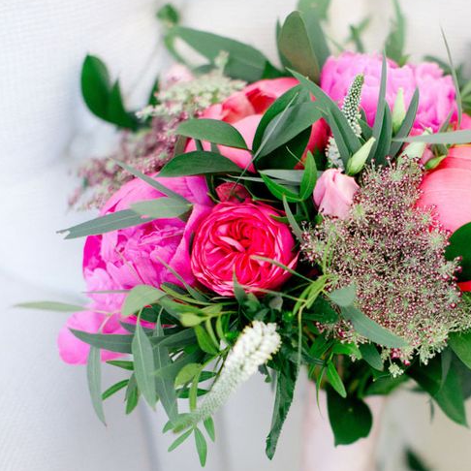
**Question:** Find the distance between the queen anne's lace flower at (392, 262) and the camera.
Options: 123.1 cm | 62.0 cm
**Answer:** 62.0 cm

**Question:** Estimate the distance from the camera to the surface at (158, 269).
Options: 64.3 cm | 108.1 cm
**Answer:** 64.3 cm

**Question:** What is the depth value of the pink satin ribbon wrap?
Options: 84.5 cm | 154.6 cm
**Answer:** 84.5 cm

